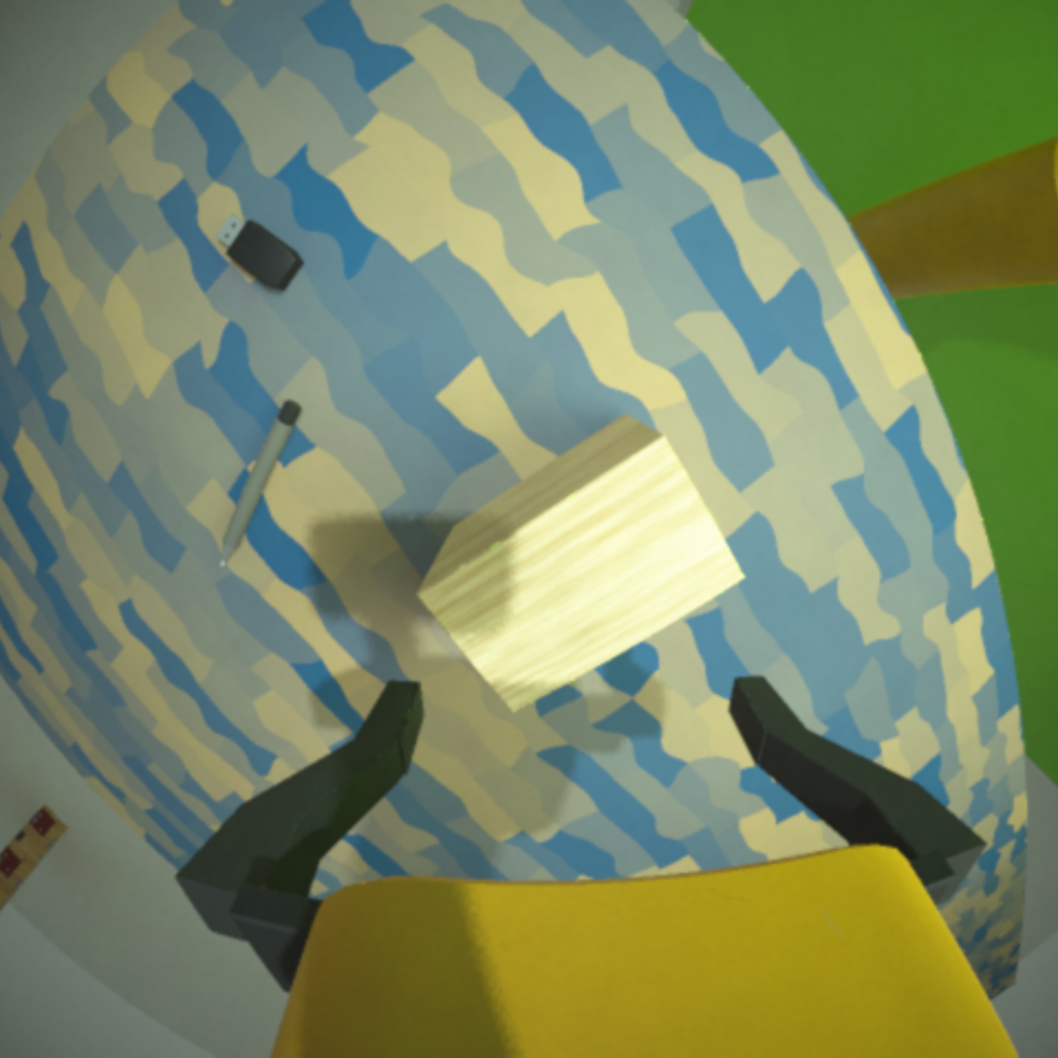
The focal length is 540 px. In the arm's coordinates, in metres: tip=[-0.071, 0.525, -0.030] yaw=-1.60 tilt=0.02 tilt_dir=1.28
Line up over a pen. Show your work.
Pen: at (258, 477)
Spot straight below the gripper: (572, 618)
Gap right in the picture ≈ -0.131 m
Gap up in the picture ≈ 0.031 m
Picture right, in the arm's axes = (cos(yaw), sin(yaw)) = (cos(-1.60), sin(-1.60)) = (-0.029, -1.000)
Picture up, in the arm's axes = (-sin(yaw), cos(yaw)) = (1.000, -0.029)
Move = gap right × picture right + gap up × picture up = -0.131 × (-0.029, -1.000) + 0.031 × (1.000, -0.029) = (0.035, 0.130) m
New position = tip + move = (-0.071, 0.525) + (0.035, 0.130) = (-0.036, 0.655) m
Distance to move = √(0.035² + 0.130²) = 0.135 m
Already lined up (within 0.02 m)? 0.135 ≥ 0.02, so no
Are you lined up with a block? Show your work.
Block: at (578, 563)
Spot straight below the gripper: (572, 618)
Gap right in the picture ≈ 0.001 m
Gap up in the picture ≈ 0.018 m
Picture right, in the arm's axes = (cos(yaw), sin(yaw)) = (cos(-1.60), sin(-1.60)) = (-0.029, -1.000)
Picture up, in the arm's axes = (-sin(yaw), cos(yaw)) = (1.000, -0.029)
Move = gap right × picture right + gap up × picture up = 0.001 × (-0.029, -1.000) + 0.018 × (1.000, -0.029) = (0.018, -0.002) m
New position = tip + move = (-0.071, 0.525) + (0.018, -0.002) = (-0.053, 0.523) m
Distance to move = √(0.018² + (-0.002)²) = 0.018 m
Lined up (within 0.02 m)? 0.018 < 0.02, so yes
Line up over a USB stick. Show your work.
USB stick: at (261, 252)
Spot straight below the gripper: (572, 618)
Gap right in the picture ≈ -0.124 m
Gap up in the picture ≈ 0.126 m
Picture right, in the arm's axes = (cos(yaw), sin(yaw)) = (cos(-1.60), sin(-1.60)) = (-0.029, -1.000)
Picture up, in the arm's axes = (-sin(yaw), cos(yaw)) = (1.000, -0.029)
Move = gap right × picture right + gap up × picture up = -0.124 × (-0.029, -1.000) + 0.126 × (1.000, -0.029) = (0.130, 0.120) m
New position = tip + move = (-0.071, 0.525) + (0.130, 0.120) = (0.059, 0.645) m
Distance to move = √(0.130² + 0.120²) = 0.177 m
Already lined up (within 0.02 m)? 0.177 ≥ 0.02, so no
